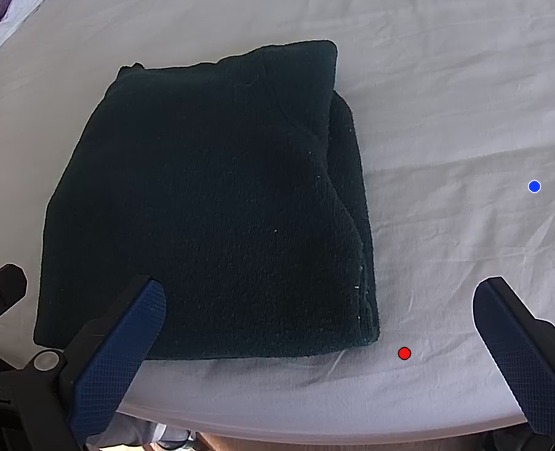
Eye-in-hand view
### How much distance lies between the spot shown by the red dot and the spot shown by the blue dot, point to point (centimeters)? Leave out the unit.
16.5

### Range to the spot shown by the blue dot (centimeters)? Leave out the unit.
24.8

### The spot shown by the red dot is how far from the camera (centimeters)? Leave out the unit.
22.0

